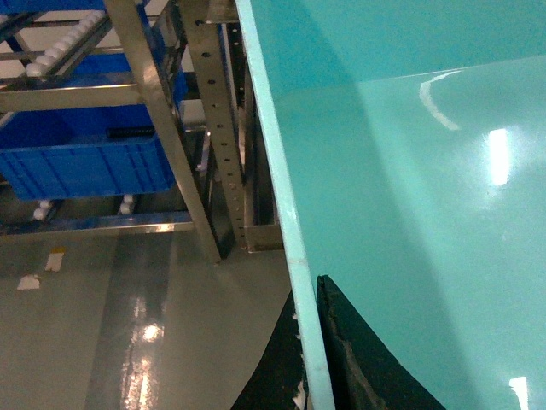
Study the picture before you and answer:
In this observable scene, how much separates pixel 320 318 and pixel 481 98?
0.579 ft

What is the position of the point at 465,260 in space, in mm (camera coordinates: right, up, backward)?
(89, -23, -165)

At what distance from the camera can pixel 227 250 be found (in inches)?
44.10

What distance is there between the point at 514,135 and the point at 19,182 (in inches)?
41.75

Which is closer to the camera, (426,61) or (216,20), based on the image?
(426,61)

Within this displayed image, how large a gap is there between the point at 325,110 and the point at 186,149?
22.83 inches

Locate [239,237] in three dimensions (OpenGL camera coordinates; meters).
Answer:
(-0.124, -0.073, -1.073)

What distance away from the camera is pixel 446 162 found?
0.600 feet

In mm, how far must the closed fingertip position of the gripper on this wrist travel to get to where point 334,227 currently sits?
75

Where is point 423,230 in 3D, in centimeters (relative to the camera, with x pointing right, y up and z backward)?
(7.1, -0.8, -17.1)

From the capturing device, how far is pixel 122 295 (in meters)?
1.045

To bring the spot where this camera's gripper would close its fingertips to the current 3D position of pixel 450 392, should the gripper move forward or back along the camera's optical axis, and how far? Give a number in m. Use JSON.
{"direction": "forward", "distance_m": 0.045}

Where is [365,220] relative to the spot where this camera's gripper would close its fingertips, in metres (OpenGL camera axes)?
(0.034, 0.019, -0.072)

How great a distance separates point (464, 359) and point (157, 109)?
60.9 cm

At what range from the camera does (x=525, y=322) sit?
0.154m

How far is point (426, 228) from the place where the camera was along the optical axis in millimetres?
171

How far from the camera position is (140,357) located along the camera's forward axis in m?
0.934

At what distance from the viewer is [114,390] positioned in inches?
34.83

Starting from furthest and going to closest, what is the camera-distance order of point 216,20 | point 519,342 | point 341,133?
point 216,20, point 341,133, point 519,342

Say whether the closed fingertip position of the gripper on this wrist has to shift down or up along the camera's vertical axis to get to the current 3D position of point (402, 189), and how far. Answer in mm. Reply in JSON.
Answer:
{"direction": "up", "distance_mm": 35}

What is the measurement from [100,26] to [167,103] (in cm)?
35.3

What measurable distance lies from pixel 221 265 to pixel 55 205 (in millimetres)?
526

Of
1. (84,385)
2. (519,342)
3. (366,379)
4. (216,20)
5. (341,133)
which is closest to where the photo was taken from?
(366,379)

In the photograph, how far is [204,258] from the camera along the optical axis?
1105mm

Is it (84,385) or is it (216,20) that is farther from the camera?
(84,385)

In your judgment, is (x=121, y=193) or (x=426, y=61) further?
(x=121, y=193)

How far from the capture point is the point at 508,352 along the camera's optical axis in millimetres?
150
